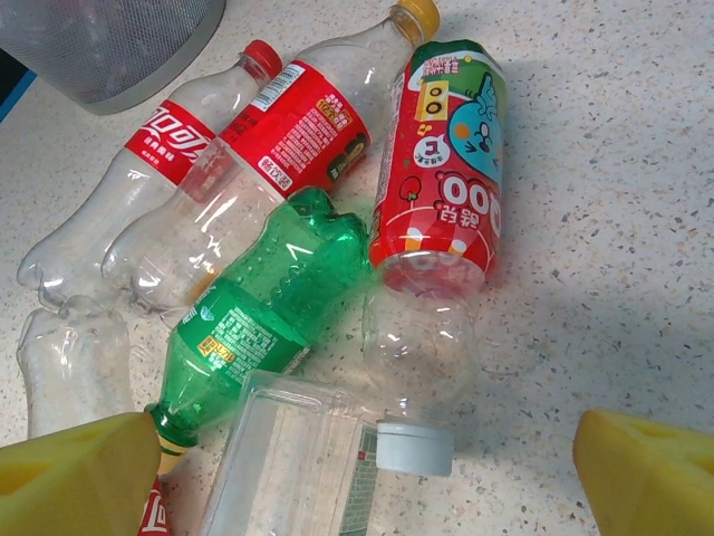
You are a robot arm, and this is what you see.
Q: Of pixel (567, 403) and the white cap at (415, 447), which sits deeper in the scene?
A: pixel (567, 403)
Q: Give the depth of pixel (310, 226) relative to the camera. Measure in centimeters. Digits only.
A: 21.3
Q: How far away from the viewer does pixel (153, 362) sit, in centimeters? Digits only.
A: 29.1
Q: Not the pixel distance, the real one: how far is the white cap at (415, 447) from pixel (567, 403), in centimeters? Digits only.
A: 7.3
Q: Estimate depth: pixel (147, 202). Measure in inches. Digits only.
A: 11.7
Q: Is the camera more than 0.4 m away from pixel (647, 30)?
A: nope
